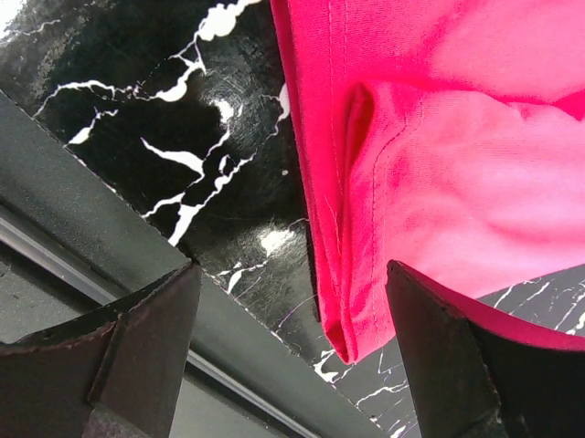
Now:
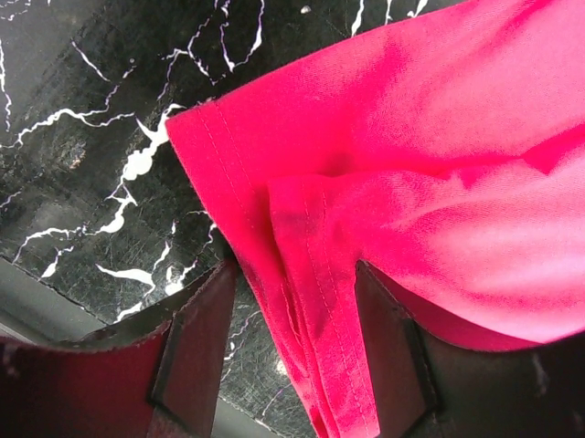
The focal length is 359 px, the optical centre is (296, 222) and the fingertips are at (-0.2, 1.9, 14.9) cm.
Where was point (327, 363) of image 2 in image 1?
[359, 274]
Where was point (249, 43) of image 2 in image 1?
out of view
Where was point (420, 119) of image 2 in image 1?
[495, 48]
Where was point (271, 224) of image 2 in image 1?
[348, 127]
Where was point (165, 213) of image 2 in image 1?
[235, 91]
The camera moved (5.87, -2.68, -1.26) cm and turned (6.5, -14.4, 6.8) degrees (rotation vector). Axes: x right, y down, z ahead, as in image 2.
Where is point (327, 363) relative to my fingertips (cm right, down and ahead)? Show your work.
In image 1: (359, 274)
Lens distortion: small
With the camera's turn undone = (359, 274) rotated by (-6.5, 14.4, -6.8) degrees = (470, 308)
Parallax in x = 470 - 327 = 143 px
Pixels from centre = 470 - 296 = 174 px
Depth = (focal length * move right - pixels from centre * move ahead) / parallax = (359 * 5.87 - 174 * (-1.26)) / 143 = (2107.33 - (-219.24)) / 143 = 2326.57 / 143 = 16.3 cm
Right of the camera = (x - centre x) * depth / focal length = (327 - 296) * 16.3 / 359 = 1.4 cm
Down from the camera = (y - centre y) * depth / focal length = (363 - 222) * 16.3 / 359 = 6.4 cm
Offset = (right, down, depth) - fingertips = (1.4, 6.4, 16.3) - (-0.2, 1.9, 14.9) = (1.6, 4.5, 1.4) cm
Between the fingers? no
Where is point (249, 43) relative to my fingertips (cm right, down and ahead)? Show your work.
In image 1: out of view, so can't triangulate
Depth ≈ 13.0 cm
Right of the camera = (x - centre x) * depth / focal length = (249 - 296) * 13.0 / 359 = -1.7 cm
Down from the camera = (y - centre y) * depth / focal length = (43 - 222) * 13.0 / 359 = -6.5 cm
Offset = (right, down, depth) - fingertips = (-1.7, -6.5, 13.0) - (-0.2, 1.9, 14.9) = (-1.5, -8.4, -1.9) cm
Between the fingers? no
